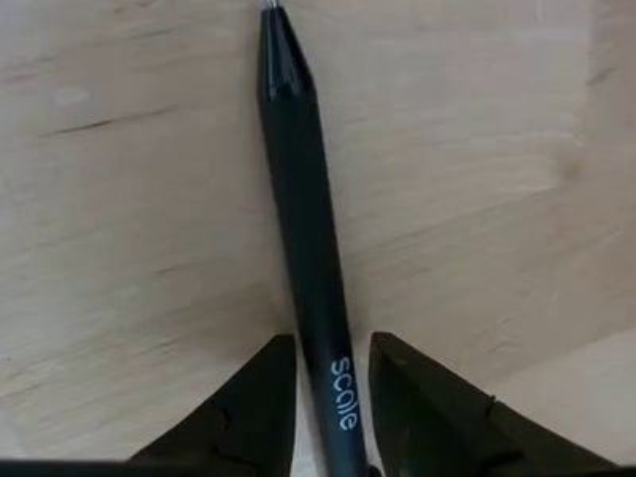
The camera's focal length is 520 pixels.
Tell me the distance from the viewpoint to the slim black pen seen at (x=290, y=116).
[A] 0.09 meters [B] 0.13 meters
[A]
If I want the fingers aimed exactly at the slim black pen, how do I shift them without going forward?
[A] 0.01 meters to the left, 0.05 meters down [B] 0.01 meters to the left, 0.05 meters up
[B]
